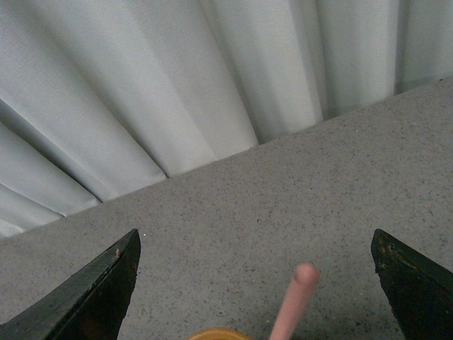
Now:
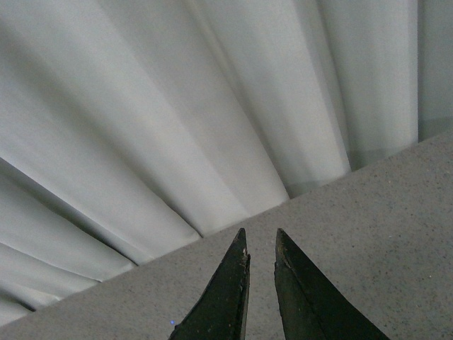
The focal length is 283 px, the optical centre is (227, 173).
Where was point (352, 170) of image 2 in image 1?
[324, 119]
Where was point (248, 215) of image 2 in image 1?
[215, 158]
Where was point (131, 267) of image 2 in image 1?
[95, 203]
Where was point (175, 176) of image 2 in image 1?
[141, 105]
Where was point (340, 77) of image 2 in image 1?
[318, 15]
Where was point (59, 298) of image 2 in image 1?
[22, 230]
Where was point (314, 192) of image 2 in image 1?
[283, 139]
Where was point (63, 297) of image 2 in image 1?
[26, 229]
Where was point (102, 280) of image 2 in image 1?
[66, 215]
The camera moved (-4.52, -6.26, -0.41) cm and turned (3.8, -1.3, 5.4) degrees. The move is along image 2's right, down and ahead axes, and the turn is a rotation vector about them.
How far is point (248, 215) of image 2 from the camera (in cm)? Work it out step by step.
Same point in image 1: (215, 158)
Lens distortion: small
Without the rotation = (215, 158) rotated by (-3.8, 1.3, -5.4) degrees = (221, 178)
Disparity in y = 178 − 215 = -37 px
Pixels from centre = 178 − 173 = 5 px
Depth = (focal length × move down − pixels from centre × move ahead) ÷ disparity = (283 × (-6.26) − 5 × (-0.41)) ÷ (-37) = (-1771.58 − (-2.05)) ÷ (-37) = -1769.53 ÷ (-37) = 47.8 cm
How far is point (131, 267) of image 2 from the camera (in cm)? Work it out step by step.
Same point in image 1: (95, 203)
Lens distortion: small
Without the rotation = (95, 203) rotated by (-3.8, 1.3, -5.4) degrees = (106, 234)
Disparity in y = 234 − 267 = -33 px
Pixels from centre = 234 − 173 = 61 px
Depth = (focal length × move down − pixels from centre × move ahead) ÷ disparity = (283 × (-6.26) − 61 × (-0.41)) ÷ (-33) = (-1771.58 − (-25.01)) ÷ (-33) = -1746.57 ÷ (-33) = 52.9 cm
